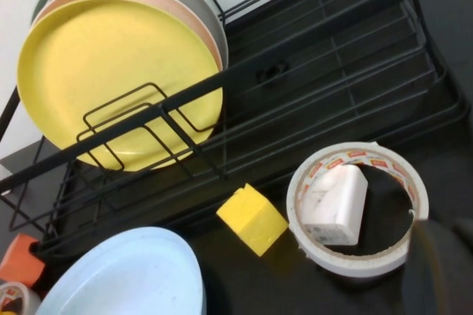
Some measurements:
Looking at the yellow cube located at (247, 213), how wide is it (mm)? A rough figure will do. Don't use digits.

Forty-nine millimetres.

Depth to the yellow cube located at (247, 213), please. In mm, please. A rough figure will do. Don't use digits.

Four hundred seventeen millimetres.

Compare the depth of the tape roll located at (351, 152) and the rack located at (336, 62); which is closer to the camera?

The tape roll.

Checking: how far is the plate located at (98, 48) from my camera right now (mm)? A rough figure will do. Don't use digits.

Four hundred ninety-eight millimetres.

